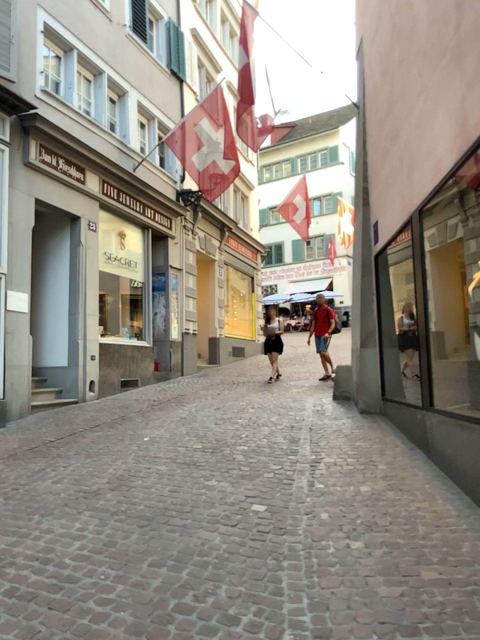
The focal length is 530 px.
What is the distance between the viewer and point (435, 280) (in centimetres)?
471

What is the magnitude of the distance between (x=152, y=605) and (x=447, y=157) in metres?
3.54

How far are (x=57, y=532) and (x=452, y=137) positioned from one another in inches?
150

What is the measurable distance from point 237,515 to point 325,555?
2.41 ft

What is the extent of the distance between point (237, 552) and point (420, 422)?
2.55 metres

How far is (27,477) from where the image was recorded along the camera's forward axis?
163 inches

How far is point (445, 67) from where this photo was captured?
154 inches

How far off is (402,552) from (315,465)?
1.64m

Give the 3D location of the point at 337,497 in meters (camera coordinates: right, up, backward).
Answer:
(0.70, -1.31, -3.76)

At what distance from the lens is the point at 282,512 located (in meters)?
3.51

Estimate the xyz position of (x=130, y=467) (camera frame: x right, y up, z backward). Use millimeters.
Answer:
(-913, -1294, -4434)

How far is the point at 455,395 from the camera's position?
4.37 metres

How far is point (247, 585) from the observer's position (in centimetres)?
260

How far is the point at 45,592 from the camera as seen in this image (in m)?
2.46

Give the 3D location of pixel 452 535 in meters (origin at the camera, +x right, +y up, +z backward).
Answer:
(1.25, -1.30, -3.10)

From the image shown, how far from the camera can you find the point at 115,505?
358 centimetres

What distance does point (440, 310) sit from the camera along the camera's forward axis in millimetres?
4695
